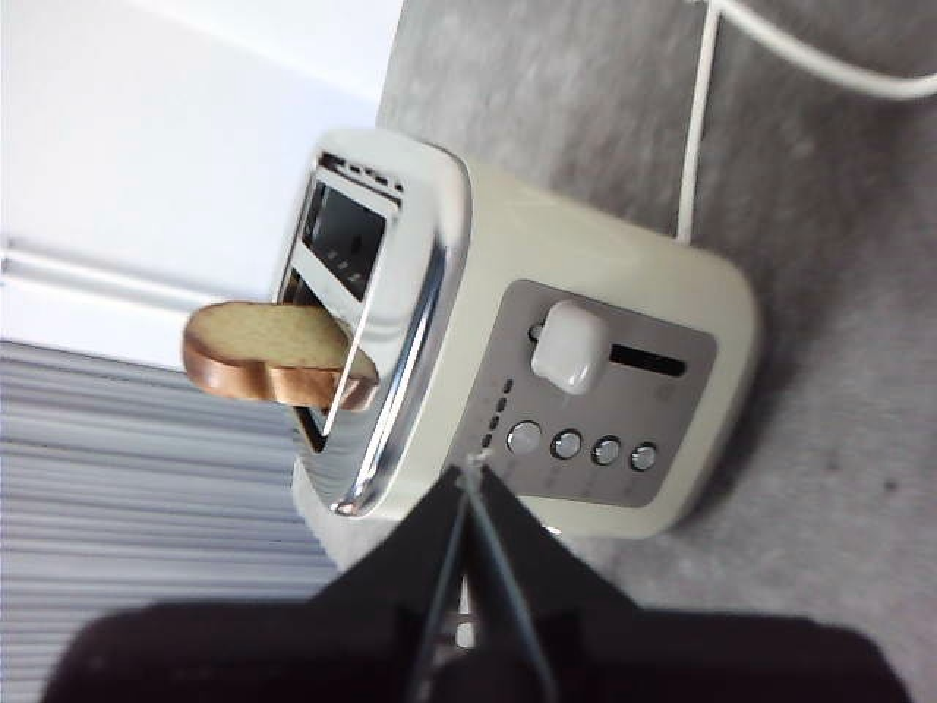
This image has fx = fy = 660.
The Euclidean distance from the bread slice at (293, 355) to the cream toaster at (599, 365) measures 15 centimetres.
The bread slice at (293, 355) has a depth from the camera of 31 centimetres.
